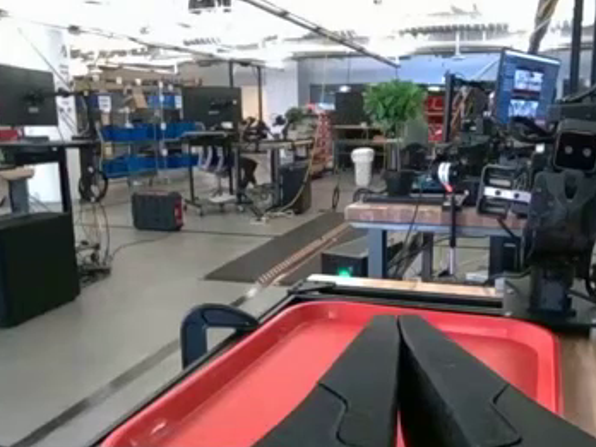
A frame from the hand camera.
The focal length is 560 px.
Judging by eye, the point at 500,192 is 60 centimeters from the camera.
Of the point at 117,406 and the point at 33,40, the lower depth value goes to the point at 117,406.
The camera sees the point at 141,240 at a depth of 535 centimeters.
Between the point at 194,148 and the point at 79,125, the one that lies farther from the camera is the point at 194,148.
Seen from the camera, the point at 362,45 lies at a depth of 578 centimeters.
The Euclidean distance from the point at 141,240 to the point at 117,406 measures 316 centimeters.
The distance from the point at 33,40 to the point at 79,125 is 104 centimeters.
